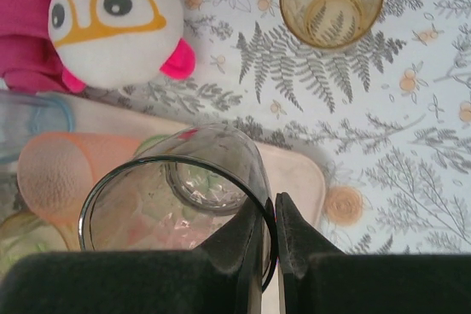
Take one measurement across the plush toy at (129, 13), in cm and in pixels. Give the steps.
Real size ≈ 11.6 cm
Endpoints: (49, 34), (179, 1)
Size in the image = √((179 - 49)² + (34 - 1)²) = 134 px
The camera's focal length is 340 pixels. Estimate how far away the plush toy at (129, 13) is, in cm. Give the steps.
Distance = focal length · real size / size in the image = 340 · 11.6 / 134 = 29.4 cm
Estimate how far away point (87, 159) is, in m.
0.267
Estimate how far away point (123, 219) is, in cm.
14.2
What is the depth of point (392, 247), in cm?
32.5
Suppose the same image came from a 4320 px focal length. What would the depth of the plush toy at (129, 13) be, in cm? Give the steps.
Distance = focal length · real size / size in the image = 4320 · 11.6 / 134 = 374.0 cm
